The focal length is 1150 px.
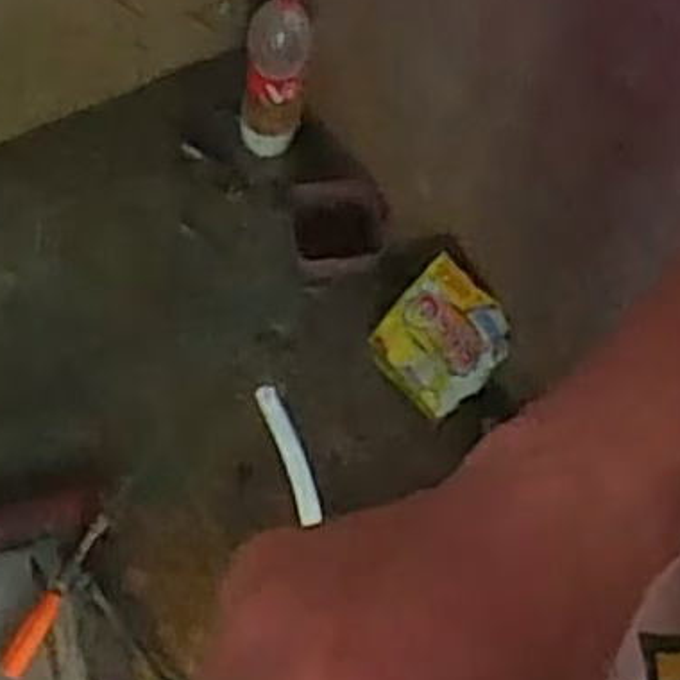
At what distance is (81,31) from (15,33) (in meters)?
0.101

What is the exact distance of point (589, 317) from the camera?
51.66 inches

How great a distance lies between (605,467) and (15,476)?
127.7 cm

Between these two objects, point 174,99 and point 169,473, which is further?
point 174,99

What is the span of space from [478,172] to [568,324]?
0.206m

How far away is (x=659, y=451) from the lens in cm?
30.7

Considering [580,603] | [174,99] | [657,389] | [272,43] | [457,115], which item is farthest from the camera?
[174,99]

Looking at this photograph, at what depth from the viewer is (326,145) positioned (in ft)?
5.372

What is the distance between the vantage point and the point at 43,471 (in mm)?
1484

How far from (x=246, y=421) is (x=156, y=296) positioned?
0.681 ft

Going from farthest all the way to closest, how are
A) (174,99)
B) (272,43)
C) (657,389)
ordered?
1. (174,99)
2. (272,43)
3. (657,389)

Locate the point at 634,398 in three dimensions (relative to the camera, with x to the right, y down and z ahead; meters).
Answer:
(0.081, 0.015, 0.326)

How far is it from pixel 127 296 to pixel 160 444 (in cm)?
20.4

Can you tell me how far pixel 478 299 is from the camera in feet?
4.694

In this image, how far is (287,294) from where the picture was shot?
5.216 ft

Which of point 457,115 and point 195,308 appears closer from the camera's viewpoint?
point 457,115

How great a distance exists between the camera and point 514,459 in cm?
30.8

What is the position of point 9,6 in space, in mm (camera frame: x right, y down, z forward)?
(-427, -431, 1424)

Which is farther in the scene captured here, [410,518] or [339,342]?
[339,342]

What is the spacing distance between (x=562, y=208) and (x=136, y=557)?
0.645 metres

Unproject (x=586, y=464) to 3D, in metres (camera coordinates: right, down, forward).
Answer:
(0.062, 0.031, 0.303)

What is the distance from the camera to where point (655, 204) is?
1083mm

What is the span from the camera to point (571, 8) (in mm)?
938
